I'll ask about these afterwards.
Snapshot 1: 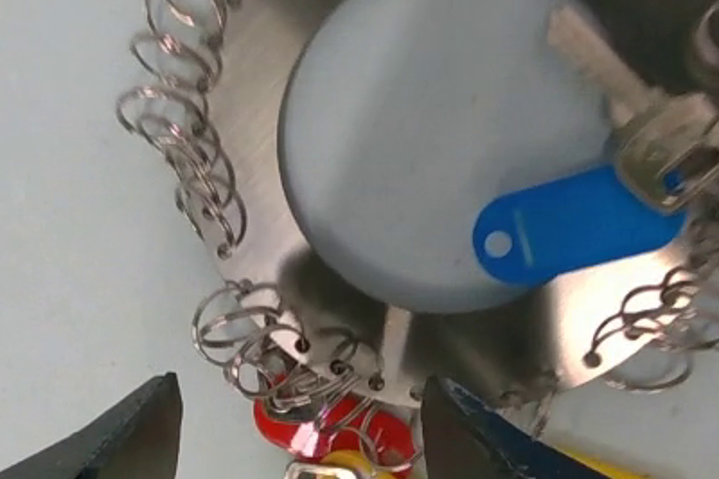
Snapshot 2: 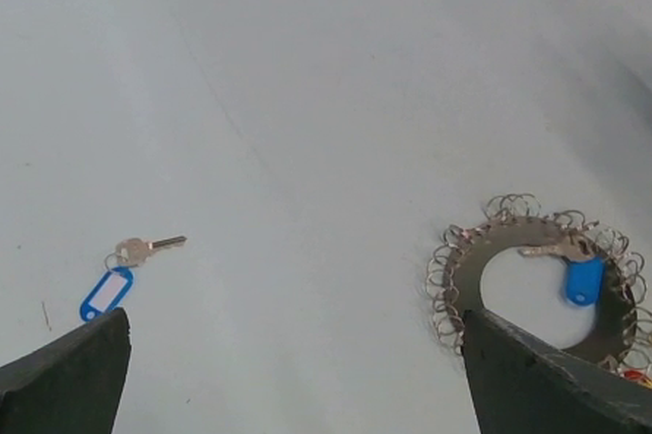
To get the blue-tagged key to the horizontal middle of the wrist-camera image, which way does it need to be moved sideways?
Left.
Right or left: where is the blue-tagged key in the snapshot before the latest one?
Right.
